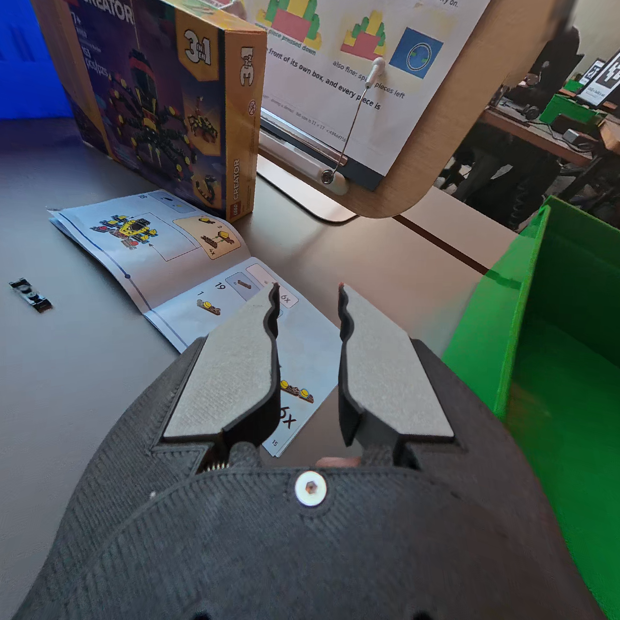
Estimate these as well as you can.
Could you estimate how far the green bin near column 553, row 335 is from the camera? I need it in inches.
11.2 in.
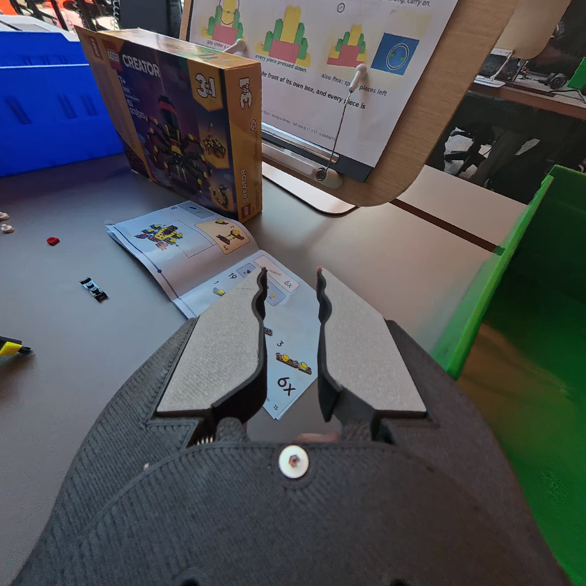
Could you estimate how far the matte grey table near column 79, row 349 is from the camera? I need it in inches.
7.2 in.
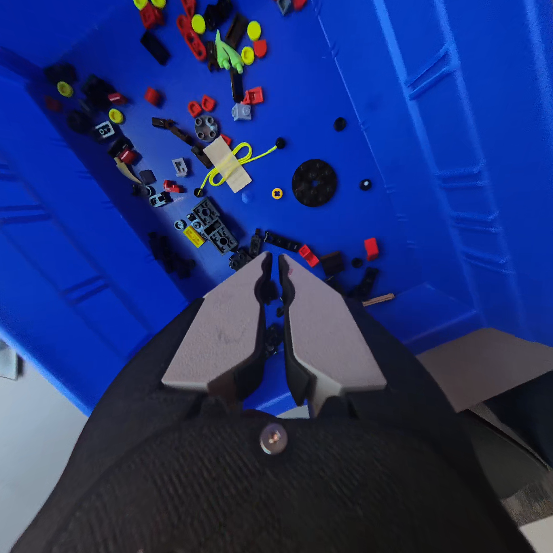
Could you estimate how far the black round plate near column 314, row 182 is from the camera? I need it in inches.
6.6 in.
